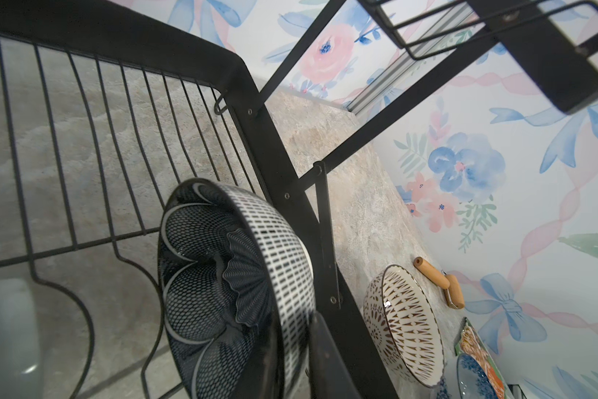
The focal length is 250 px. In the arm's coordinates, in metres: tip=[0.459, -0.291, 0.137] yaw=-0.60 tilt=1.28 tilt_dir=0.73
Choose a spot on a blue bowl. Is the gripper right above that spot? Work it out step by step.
Blue bowl: pixel (475, 376)
Going straight down, the gripper lands at: (236, 344)
Error right in the image ~ 0.384 m
Error up in the image ~ 0.014 m, after correcting for the viewing angle (in raw pixels, the point is below the landing spot)
Image right, in the arm's axes = (cos(yaw), sin(yaw)) = (cos(-0.60), sin(-0.60)) = (0.825, -0.565)
Image up, in the arm's axes = (-sin(yaw), cos(yaw)) = (0.565, 0.825)
Move = error right * image right + error up * image up = 0.384 * (0.825, -0.565) + 0.014 * (0.565, 0.825) = (0.325, -0.205) m
Goal = tip + move = (0.459, -0.291) + (0.325, -0.205) = (0.784, -0.496) m
Length of the move = sqrt(0.325**2 + (-0.205)**2) = 0.384 m
Lined up (within 0.02 m)? 0.384 >= 0.02, so no
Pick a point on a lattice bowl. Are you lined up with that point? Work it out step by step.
Lattice bowl: pixel (401, 325)
Going straight down, the gripper lands at: (236, 344)
Error right in the image ~ 0.256 m
Error up in the image ~ 0.056 m
Image right, in the arm's axes = (cos(yaw), sin(yaw)) = (cos(-0.60), sin(-0.60)) = (0.825, -0.565)
Image up, in the arm's axes = (-sin(yaw), cos(yaw)) = (0.565, 0.825)
Move = error right * image right + error up * image up = 0.256 * (0.825, -0.565) + 0.056 * (0.565, 0.825) = (0.243, -0.098) m
Goal = tip + move = (0.459, -0.291) + (0.243, -0.098) = (0.702, -0.389) m
Length of the move = sqrt(0.243**2 + (-0.098)**2) = 0.262 m
Lined up (within 0.02 m)? 0.262 >= 0.02, so no
